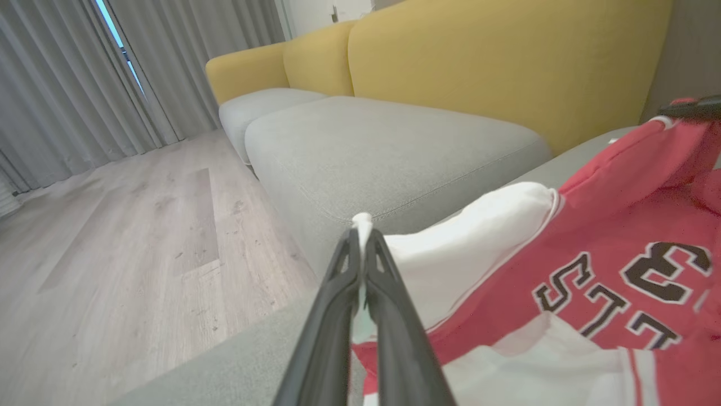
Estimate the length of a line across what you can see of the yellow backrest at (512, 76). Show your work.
Actual size ≈ 109.8 cm
Edges: (351, 76), (652, 76)
Size in the image = 652 − 351 = 301 px
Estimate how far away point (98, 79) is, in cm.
238.0
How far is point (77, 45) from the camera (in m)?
2.230
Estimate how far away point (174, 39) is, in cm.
255.5
